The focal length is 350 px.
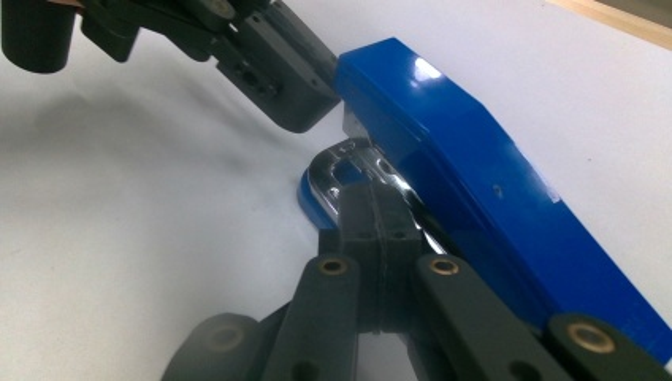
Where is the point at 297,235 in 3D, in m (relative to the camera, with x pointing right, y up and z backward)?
(-0.015, -0.017, -0.131)

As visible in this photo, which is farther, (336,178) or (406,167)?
(336,178)

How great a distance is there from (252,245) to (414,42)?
174mm

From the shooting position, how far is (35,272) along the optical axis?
119 mm

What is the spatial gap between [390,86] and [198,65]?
0.15m

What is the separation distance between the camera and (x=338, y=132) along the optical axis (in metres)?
0.17

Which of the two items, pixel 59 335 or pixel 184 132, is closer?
pixel 59 335

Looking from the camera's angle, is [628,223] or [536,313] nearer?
[536,313]

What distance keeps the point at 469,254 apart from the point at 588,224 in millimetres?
96

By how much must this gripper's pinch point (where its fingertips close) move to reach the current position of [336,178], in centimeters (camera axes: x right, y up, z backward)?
(-0.8, 1.1, -1.3)

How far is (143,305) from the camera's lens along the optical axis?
113mm

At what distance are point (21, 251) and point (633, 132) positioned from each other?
0.28 m

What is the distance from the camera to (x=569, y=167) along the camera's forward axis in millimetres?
158

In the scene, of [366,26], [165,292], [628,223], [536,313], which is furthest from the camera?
[366,26]

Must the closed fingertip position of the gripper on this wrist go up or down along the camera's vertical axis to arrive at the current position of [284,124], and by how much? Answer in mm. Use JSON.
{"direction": "up", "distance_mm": 31}

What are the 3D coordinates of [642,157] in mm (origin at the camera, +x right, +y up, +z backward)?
(146, 15, -163)

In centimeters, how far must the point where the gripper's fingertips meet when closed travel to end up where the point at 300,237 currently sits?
3.1

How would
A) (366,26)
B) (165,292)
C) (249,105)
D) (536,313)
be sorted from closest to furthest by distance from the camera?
(536,313) < (165,292) < (249,105) < (366,26)

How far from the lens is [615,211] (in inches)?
5.61

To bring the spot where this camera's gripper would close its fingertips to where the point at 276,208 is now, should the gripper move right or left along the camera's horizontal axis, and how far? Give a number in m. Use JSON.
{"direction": "left", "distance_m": 0.032}

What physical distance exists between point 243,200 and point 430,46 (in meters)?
0.16

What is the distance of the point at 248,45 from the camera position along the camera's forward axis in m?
0.11

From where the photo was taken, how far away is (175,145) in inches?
6.30

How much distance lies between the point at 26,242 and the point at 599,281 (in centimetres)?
18.0

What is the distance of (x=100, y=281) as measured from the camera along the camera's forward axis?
4.63 inches

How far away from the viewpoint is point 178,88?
18.7 centimetres

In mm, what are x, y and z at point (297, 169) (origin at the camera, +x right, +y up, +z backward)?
(-17, 9, -153)
